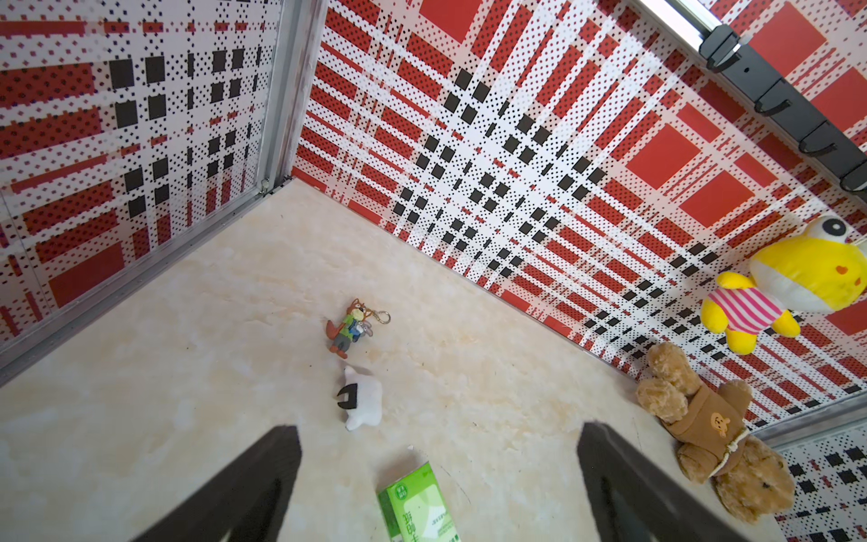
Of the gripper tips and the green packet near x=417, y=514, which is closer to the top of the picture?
The gripper tips are nearer the top of the picture than the green packet near x=417, y=514.
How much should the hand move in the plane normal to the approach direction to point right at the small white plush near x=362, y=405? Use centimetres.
It's 7.8cm left and 18.0cm down in the gripper's frame.
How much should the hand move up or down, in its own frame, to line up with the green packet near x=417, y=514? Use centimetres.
The up/down offset of the green packet near x=417, y=514 from the tool axis, in the end effector's frame, is 22.8cm down.
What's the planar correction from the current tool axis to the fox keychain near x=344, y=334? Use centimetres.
To center the fox keychain near x=344, y=334 on the tool axis, the gripper moves 11.3cm left and 14.9cm down.
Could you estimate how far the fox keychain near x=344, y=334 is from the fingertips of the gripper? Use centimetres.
The fox keychain near x=344, y=334 is 30.1cm away.
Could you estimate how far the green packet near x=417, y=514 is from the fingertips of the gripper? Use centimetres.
The green packet near x=417, y=514 is 24.6cm away.
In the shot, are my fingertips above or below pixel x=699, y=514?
In the shot, the fingertips are above pixel x=699, y=514.
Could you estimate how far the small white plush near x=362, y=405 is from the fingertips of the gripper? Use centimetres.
The small white plush near x=362, y=405 is 25.6cm away.
